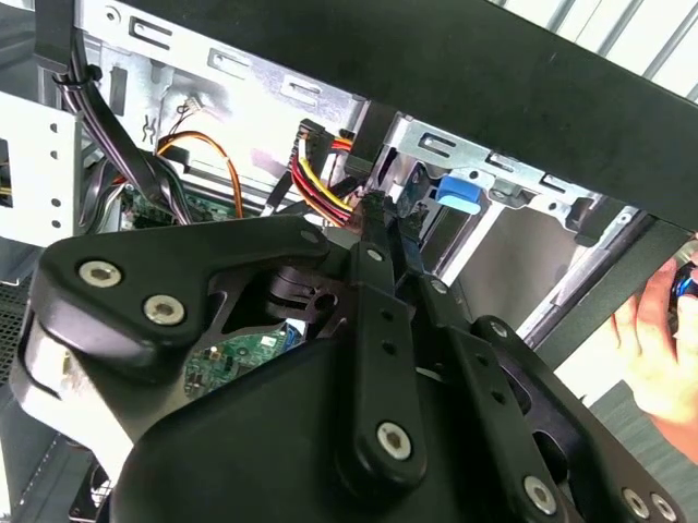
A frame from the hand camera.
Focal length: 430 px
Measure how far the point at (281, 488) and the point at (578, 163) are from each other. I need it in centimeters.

13.4 centimeters

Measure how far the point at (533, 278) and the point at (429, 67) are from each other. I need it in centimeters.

14.3 centimeters

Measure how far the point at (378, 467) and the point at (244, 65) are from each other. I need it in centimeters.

11.2 centimeters

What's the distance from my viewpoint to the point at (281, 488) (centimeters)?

5.8 centimeters

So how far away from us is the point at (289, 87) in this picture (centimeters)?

12.9 centimeters

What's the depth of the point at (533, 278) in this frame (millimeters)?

227 millimeters

